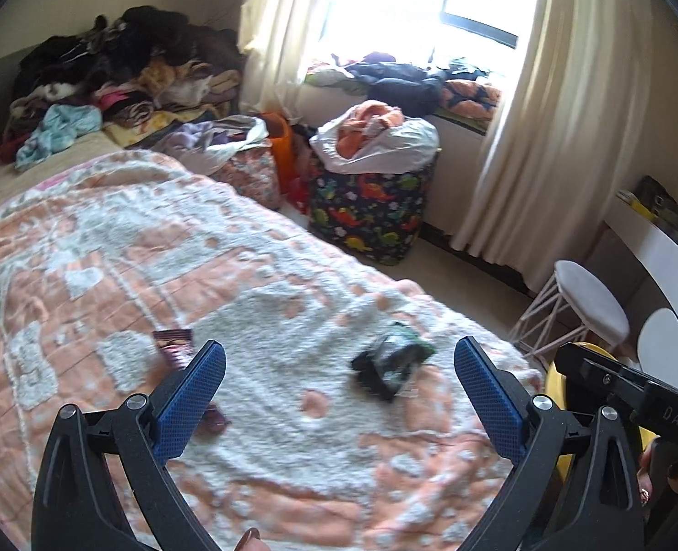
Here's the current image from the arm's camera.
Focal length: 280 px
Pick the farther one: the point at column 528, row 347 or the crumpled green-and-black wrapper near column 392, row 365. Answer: point at column 528, row 347
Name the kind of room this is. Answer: A cluttered bedroom
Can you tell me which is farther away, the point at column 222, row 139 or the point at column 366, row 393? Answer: point at column 222, row 139
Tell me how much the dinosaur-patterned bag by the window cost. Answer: I can't tell what the bag cost from a photo.
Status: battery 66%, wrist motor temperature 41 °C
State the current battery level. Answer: 66%
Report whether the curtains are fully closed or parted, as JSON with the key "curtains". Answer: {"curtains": "parted"}
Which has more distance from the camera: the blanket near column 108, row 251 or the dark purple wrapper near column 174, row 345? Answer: blanket
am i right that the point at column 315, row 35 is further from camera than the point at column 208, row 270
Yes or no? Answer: Yes.
